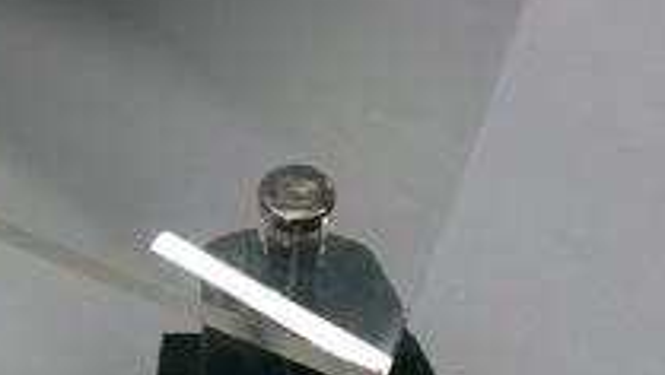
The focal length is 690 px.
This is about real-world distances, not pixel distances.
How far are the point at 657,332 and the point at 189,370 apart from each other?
4.86 inches

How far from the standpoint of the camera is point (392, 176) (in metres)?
0.17

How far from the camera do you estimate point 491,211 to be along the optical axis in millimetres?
176

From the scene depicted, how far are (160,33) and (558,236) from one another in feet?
0.37

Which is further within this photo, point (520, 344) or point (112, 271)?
point (520, 344)

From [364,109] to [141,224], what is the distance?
68mm

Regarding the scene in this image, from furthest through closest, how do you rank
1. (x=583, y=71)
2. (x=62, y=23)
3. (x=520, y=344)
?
(x=583, y=71) → (x=62, y=23) → (x=520, y=344)

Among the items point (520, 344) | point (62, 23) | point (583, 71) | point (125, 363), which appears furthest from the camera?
point (583, 71)

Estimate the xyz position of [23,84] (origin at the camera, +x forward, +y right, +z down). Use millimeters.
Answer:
(162, -75, -26)

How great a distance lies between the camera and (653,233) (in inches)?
7.25

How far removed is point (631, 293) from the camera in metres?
0.17

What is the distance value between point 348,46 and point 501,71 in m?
0.04

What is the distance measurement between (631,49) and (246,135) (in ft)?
0.41

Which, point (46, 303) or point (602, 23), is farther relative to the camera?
point (602, 23)

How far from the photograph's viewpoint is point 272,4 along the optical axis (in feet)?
0.65

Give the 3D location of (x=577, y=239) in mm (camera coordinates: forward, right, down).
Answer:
(177, 58, 13)

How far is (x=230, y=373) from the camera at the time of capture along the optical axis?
0.08m

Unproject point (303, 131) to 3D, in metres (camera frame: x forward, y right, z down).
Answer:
(0.174, -0.008, -0.013)

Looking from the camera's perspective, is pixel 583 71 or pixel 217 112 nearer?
pixel 217 112

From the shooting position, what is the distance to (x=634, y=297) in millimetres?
170

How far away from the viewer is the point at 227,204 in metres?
0.15

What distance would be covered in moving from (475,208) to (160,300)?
3.26 inches

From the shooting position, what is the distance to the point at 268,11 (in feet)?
0.65
